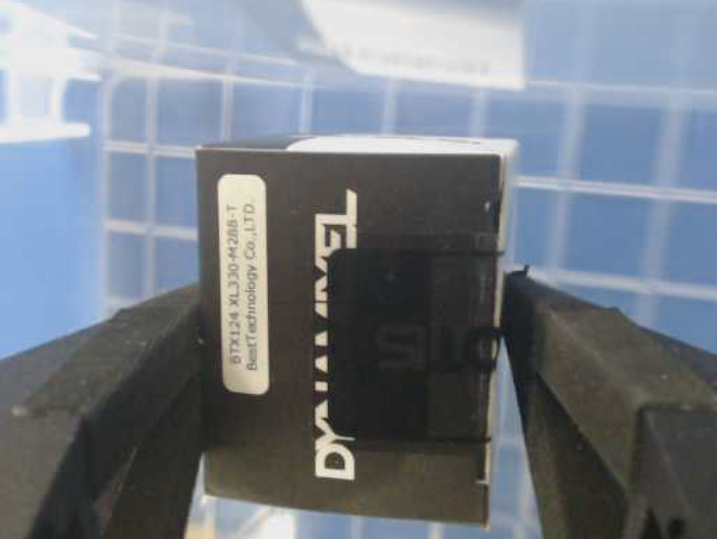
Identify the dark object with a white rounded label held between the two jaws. It is a black Dynamixel product box.
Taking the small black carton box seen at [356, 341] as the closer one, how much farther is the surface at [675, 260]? Around 7.0 cm
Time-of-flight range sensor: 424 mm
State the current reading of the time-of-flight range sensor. 424 mm
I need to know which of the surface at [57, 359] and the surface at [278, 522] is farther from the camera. The surface at [278, 522]
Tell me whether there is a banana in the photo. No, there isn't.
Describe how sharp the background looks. Blurry and out of focus.
